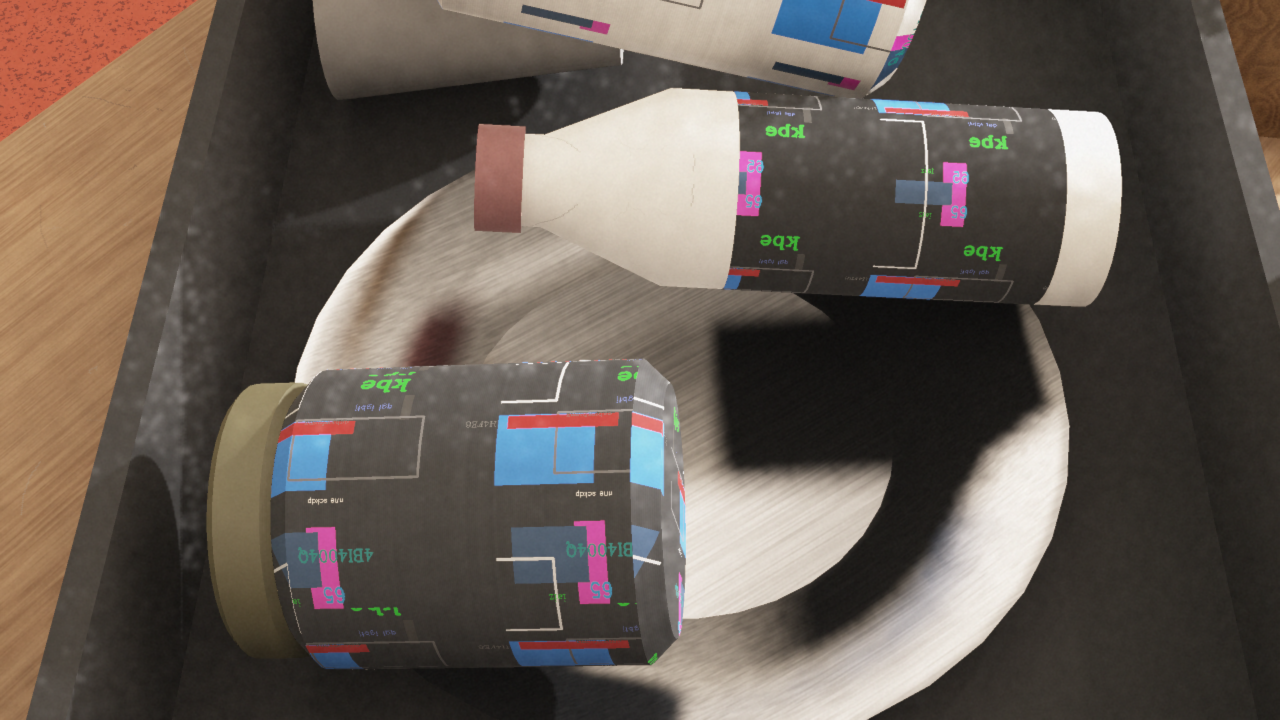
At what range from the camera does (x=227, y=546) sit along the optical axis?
38.4 centimetres

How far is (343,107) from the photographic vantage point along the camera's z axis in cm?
58.4

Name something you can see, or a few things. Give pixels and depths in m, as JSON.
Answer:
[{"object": "bottle", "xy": [821, 195], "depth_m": 0.456}]

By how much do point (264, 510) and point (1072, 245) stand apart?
228mm

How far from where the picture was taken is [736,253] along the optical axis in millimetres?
462

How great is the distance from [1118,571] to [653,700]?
0.14 m

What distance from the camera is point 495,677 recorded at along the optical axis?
43.1 centimetres

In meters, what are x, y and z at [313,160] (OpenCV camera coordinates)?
(-0.109, -0.067, 0.568)

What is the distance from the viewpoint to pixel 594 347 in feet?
1.68

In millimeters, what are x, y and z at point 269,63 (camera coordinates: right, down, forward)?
(-118, -94, 541)

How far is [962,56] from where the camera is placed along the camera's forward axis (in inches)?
23.53

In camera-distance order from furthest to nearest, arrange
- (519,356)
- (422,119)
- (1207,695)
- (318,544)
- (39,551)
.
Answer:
(422,119) → (519,356) → (39,551) → (1207,695) → (318,544)

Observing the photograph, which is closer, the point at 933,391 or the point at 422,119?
the point at 933,391

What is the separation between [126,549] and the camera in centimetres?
40.4

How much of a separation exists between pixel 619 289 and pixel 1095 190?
0.486 ft

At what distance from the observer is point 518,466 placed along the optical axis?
0.38m

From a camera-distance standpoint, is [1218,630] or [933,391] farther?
[933,391]
